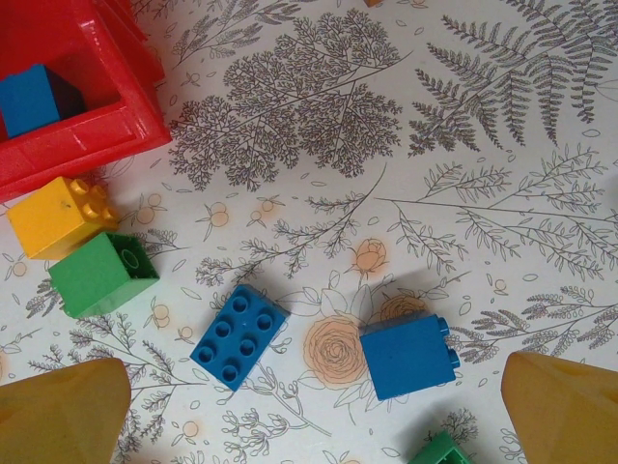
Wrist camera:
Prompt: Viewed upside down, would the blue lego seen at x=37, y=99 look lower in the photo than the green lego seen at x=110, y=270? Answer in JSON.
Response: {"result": "yes"}

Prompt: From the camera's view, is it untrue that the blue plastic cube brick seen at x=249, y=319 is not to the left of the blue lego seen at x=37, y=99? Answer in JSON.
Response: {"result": "no"}

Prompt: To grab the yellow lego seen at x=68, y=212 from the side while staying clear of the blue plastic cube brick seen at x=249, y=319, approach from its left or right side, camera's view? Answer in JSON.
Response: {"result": "left"}

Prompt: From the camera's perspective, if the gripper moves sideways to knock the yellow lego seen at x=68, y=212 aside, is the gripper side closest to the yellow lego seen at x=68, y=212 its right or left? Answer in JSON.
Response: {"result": "left"}

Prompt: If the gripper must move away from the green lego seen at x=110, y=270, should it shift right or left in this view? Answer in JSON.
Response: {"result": "right"}

